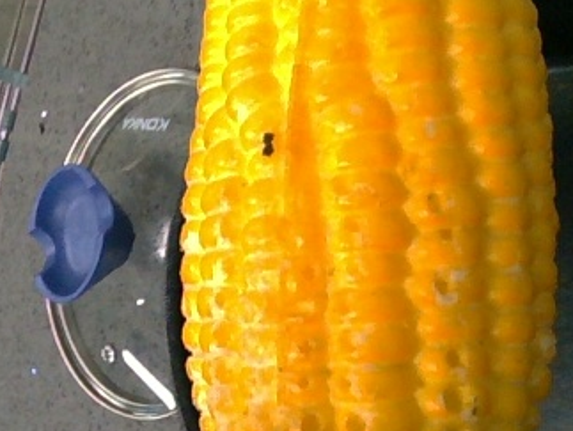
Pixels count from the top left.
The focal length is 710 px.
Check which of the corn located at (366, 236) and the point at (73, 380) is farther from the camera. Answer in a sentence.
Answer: I think the point at (73, 380).
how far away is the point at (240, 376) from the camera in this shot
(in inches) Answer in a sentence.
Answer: The depth is 2.9 inches.
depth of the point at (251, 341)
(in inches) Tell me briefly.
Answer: 2.9 inches.
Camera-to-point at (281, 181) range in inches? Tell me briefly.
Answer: Approximately 2.9 inches.
